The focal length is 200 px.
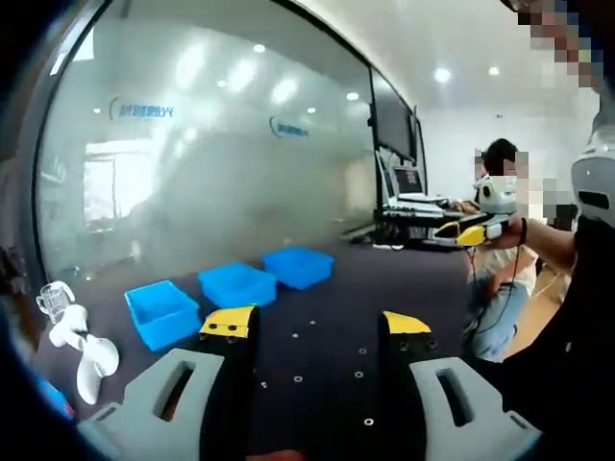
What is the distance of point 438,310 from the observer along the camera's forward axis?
0.969 ft

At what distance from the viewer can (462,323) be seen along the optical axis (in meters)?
0.239

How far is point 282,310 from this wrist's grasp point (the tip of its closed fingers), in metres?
0.270

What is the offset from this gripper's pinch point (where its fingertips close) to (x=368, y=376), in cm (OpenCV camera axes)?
(6.8, 13.2, 6.0)

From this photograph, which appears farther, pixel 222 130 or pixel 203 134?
pixel 222 130

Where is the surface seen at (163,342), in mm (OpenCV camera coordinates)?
(-233, 187, 212)

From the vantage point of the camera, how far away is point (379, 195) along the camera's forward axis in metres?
1.033

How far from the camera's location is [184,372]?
0.157 feet

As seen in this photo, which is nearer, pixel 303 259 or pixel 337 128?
pixel 303 259

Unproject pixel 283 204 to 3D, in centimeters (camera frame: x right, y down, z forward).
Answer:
(-12.5, -7.9, 86.4)

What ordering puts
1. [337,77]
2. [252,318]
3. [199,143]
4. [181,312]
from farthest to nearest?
1. [337,77]
2. [199,143]
3. [181,312]
4. [252,318]

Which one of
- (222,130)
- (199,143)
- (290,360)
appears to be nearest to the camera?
(290,360)

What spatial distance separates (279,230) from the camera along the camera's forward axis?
2.803 feet

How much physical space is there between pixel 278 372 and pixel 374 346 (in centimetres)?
13.6

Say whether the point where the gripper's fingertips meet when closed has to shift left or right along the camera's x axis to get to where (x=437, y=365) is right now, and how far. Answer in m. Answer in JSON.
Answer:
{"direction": "right", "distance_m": 0.048}

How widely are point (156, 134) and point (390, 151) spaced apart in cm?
93.4

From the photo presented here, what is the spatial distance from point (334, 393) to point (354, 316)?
0.170 meters

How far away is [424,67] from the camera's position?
1.654 metres

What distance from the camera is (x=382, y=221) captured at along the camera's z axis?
80.8 cm

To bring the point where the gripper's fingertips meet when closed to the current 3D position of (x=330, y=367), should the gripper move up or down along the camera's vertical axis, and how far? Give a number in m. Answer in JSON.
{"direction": "down", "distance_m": 0.132}

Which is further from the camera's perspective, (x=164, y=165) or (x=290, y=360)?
(x=164, y=165)

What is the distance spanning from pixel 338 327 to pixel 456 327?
199 millimetres

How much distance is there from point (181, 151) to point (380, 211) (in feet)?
2.531

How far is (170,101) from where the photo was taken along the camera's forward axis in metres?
0.457

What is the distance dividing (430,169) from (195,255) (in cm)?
368.8

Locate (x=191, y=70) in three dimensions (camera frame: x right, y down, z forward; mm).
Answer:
(-437, -547, 480)

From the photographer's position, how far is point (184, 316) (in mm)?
252
